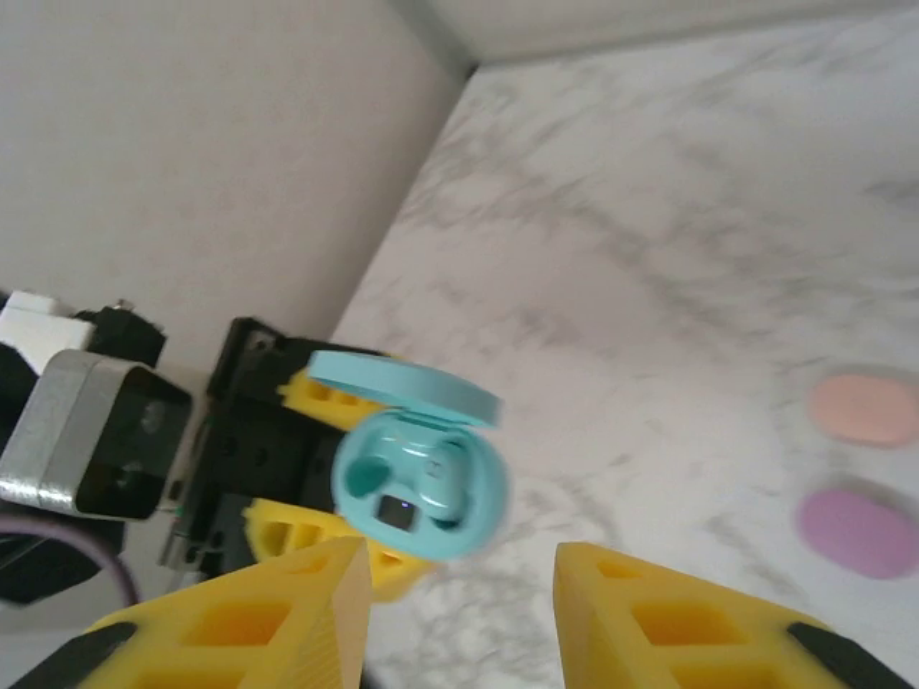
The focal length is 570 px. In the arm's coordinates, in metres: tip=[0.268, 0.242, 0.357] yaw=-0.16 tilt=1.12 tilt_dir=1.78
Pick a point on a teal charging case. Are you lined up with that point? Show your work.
Teal charging case: pixel (420, 484)
Where the gripper would land if it went straight down: (814, 658)
Error right in the image: about -0.047 m
Error up in the image: about 0.033 m
Image right, in the arm's axes = (cos(yaw), sin(yaw)) = (cos(-0.16), sin(-0.16)) = (0.987, -0.159)
Image up, in the arm's axes = (-sin(yaw), cos(yaw)) = (0.159, 0.987)
Move = error right * image right + error up * image up = -0.047 * (0.987, -0.159) + 0.033 * (0.159, 0.987) = (-0.041, 0.040) m
Goal = tip + move = (0.268, 0.242) + (-0.041, 0.040) = (0.227, 0.282) m
Length of the move = sqrt((-0.041)^2 + 0.040^2) = 0.057 m
Lined up (within 0.02 m)? 0.057 >= 0.02, so no
